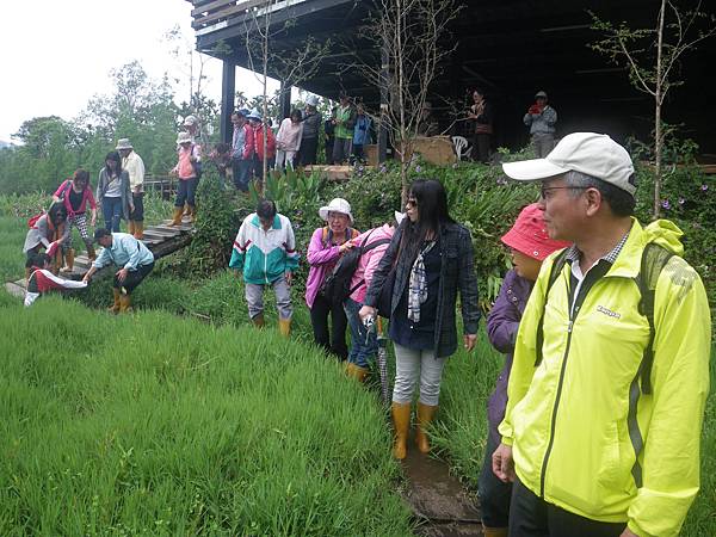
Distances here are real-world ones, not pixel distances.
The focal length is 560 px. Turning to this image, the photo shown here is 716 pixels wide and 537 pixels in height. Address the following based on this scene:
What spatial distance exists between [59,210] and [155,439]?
6427mm

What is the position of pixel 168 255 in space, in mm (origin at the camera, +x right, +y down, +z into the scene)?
(-3348, -222, 9898)

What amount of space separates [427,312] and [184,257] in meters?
6.89

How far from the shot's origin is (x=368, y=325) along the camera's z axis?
11.8 ft

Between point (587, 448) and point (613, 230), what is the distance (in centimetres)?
58

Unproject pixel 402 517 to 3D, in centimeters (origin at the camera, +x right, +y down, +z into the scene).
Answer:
(23, 126, 282)

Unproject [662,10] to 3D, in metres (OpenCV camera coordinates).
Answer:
(2.71, -2.30, 4.97)

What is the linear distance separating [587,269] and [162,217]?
12220mm

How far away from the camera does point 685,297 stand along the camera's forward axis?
1.30 metres

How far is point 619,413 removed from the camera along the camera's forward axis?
1.41 metres

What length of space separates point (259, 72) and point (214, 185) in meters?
4.43

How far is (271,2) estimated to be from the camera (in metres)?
9.95

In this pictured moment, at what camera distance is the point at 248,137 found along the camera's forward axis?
9.95m

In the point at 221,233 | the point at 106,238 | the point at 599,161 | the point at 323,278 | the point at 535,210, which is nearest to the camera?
the point at 599,161

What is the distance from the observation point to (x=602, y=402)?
4.65 ft

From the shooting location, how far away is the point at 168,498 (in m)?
2.54

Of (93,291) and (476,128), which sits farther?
(476,128)

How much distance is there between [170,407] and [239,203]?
20.9ft

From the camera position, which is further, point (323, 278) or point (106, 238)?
point (106, 238)

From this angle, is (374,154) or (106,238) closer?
(106,238)

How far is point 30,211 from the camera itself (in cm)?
1666

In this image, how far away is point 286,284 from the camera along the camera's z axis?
592 cm

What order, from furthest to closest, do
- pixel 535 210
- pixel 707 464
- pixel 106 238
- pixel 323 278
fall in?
pixel 106 238, pixel 323 278, pixel 707 464, pixel 535 210
